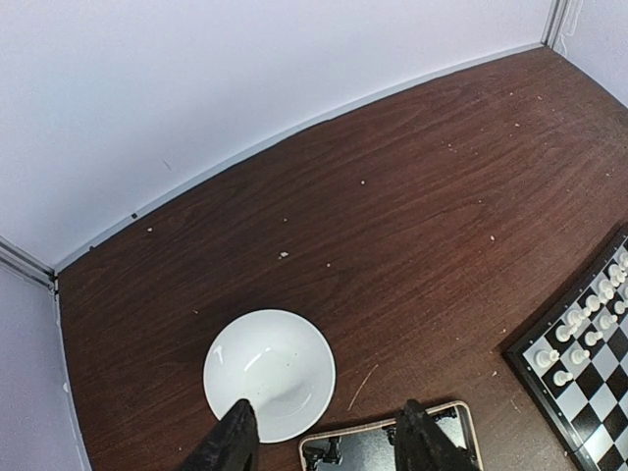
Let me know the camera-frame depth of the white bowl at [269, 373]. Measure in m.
0.315 metres.
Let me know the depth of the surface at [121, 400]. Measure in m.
0.328 metres.
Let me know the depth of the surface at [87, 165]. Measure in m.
0.366 metres.
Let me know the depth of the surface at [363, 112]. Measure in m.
0.490 metres.
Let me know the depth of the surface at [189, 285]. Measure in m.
0.389 metres.
